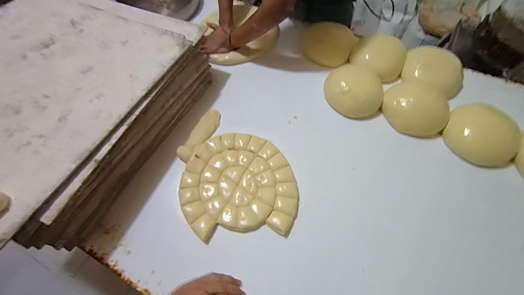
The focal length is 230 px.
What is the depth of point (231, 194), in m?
0.57
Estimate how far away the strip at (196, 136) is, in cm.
65.0
